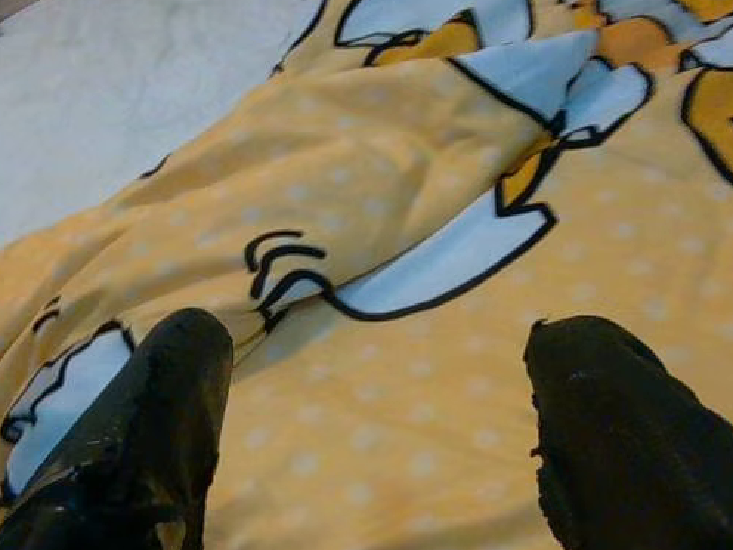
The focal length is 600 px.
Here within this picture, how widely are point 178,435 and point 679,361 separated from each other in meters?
0.22

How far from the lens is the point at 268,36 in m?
0.70

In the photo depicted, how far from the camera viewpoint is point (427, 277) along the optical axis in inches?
12.32

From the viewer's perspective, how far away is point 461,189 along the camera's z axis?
340 millimetres

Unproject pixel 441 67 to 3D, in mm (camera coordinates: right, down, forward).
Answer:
(44, -122, 356)

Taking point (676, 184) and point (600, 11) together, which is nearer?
point (676, 184)

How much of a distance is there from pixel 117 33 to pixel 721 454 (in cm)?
103.8

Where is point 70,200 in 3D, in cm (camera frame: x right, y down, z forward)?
(-27.7, -7.0, 54.4)

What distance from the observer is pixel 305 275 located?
0.31m

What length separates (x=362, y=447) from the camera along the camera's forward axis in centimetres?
25.4

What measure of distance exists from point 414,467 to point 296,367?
0.275 ft

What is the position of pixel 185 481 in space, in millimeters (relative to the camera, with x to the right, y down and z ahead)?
(-23, 27, 75)

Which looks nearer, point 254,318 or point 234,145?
point 254,318

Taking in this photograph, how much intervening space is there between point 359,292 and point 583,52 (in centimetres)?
20.4

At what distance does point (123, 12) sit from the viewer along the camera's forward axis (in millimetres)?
1002

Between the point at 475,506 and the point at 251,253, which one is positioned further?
the point at 251,253

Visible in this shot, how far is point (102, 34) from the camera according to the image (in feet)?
3.08

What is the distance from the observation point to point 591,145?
34.0cm

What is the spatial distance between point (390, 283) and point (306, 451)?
0.331 feet

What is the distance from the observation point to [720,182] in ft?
0.99

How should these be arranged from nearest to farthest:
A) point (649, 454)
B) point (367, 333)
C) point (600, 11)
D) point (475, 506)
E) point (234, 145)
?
point (649, 454) → point (475, 506) → point (367, 333) → point (234, 145) → point (600, 11)

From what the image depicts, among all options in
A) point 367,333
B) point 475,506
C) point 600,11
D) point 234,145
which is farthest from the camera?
point 600,11

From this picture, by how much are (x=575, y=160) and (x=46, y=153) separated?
1.871 feet
